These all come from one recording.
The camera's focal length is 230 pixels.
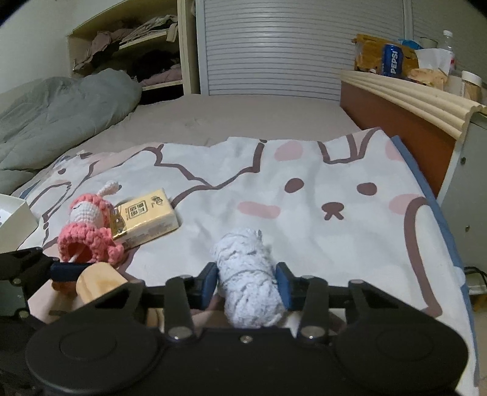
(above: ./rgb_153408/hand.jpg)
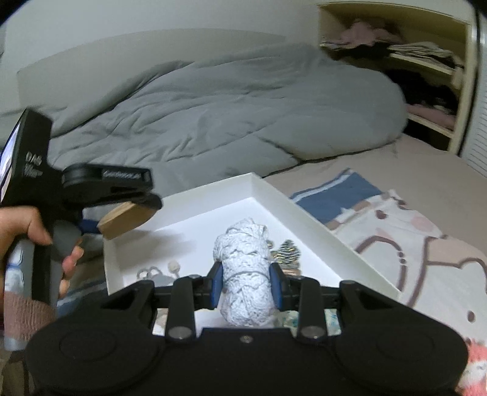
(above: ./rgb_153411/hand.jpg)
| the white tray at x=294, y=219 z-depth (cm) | 32.5 |
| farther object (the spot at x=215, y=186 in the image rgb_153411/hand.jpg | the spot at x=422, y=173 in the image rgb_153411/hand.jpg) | spot at x=422, y=173 in the image rgb_153411/hand.jpg |
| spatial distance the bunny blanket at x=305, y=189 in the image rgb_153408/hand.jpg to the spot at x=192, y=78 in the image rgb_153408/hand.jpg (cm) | 87.6 |
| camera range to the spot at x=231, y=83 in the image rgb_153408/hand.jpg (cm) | 85.8 |
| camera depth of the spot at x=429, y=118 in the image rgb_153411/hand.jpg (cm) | 68.9 |
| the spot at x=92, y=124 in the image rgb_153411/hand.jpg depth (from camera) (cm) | 43.2 |
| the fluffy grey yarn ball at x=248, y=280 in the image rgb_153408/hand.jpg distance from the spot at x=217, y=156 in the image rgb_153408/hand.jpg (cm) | 26.3 |
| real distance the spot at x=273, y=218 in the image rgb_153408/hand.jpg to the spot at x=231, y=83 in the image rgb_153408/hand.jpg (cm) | 84.3 |
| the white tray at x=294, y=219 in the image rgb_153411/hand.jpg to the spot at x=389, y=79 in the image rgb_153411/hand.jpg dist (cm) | 77.3 |
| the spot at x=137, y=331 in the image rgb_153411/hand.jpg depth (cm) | 5.1 |
